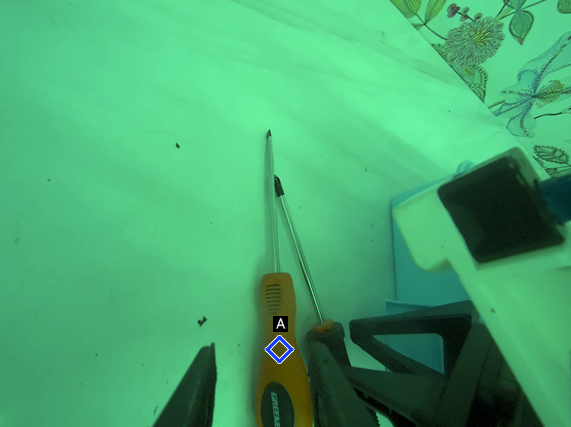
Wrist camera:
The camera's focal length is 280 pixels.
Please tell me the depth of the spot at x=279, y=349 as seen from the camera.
Roughly 15.7 centimetres from the viewpoint.
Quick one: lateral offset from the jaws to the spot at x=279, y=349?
Close to 1.0 centimetres right.
